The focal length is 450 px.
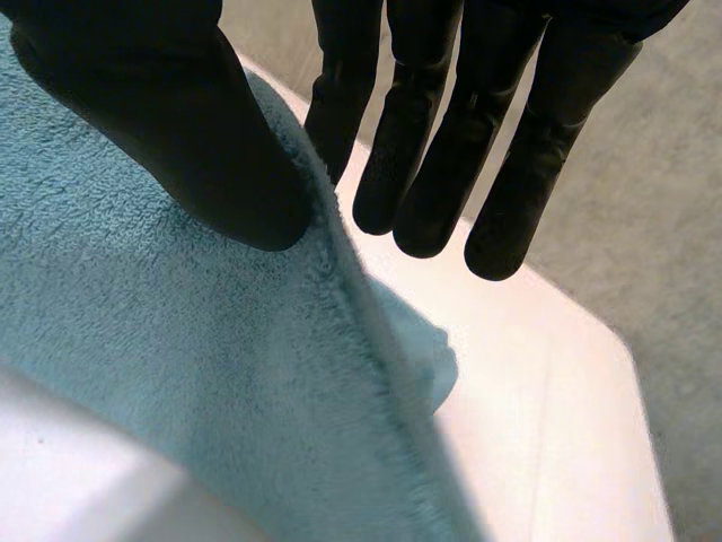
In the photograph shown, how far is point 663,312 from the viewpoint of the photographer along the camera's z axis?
2.009 feet

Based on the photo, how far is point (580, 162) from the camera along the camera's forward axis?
597 millimetres

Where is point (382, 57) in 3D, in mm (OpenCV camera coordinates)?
(39, -313, 658)

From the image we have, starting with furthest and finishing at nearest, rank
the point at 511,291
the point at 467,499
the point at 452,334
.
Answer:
the point at 511,291, the point at 452,334, the point at 467,499

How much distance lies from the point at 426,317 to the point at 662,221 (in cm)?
39.6

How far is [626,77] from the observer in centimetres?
54.5

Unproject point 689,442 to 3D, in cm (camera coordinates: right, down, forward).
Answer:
(49.4, 25.9, 65.3)

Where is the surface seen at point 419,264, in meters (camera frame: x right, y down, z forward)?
(0.067, -0.003, 0.479)

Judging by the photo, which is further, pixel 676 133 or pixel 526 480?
pixel 676 133

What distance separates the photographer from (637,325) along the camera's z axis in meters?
0.631

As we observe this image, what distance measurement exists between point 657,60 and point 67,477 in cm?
68.0

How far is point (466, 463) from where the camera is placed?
0.971 ft

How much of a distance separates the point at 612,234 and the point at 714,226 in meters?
0.114

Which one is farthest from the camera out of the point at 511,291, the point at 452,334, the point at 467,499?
the point at 511,291

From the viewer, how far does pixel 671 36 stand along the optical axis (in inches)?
20.29

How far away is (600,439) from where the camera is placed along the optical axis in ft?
1.308

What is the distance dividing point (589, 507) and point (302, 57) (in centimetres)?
69.6

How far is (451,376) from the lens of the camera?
0.354m

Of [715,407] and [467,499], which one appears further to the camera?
[715,407]

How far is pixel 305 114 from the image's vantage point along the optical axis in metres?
0.691

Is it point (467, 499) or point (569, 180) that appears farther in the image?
point (569, 180)

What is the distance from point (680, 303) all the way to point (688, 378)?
0.117 meters

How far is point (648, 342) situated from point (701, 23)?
16.08 inches
